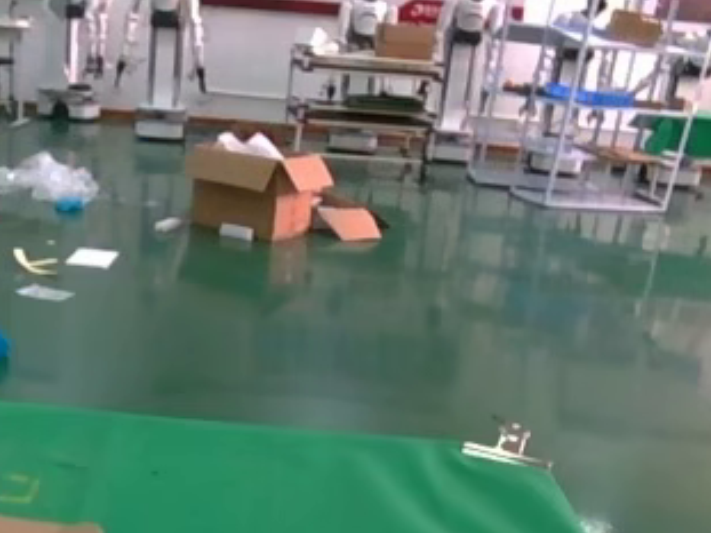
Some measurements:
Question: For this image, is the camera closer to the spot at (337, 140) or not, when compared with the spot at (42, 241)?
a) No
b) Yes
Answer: a)

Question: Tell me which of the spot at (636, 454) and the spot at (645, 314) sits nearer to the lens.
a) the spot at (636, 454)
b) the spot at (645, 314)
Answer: a)

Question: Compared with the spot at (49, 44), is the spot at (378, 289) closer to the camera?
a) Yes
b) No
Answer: a)

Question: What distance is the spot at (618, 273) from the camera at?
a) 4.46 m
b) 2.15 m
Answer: a)

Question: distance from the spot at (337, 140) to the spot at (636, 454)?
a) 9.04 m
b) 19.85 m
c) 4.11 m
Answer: c)

